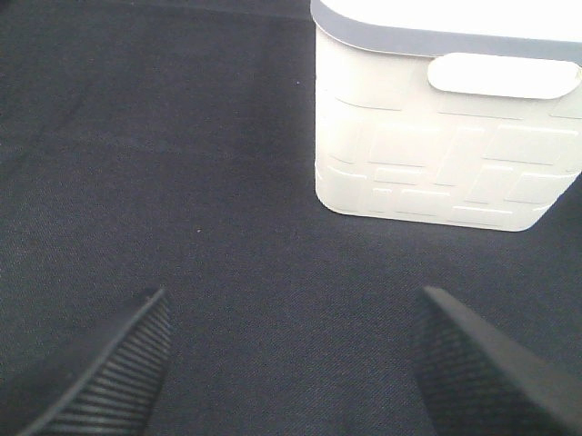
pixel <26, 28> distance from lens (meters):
0.609
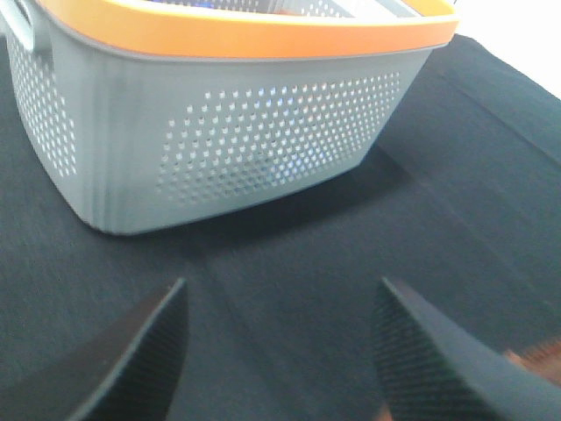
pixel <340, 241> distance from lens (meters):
0.397
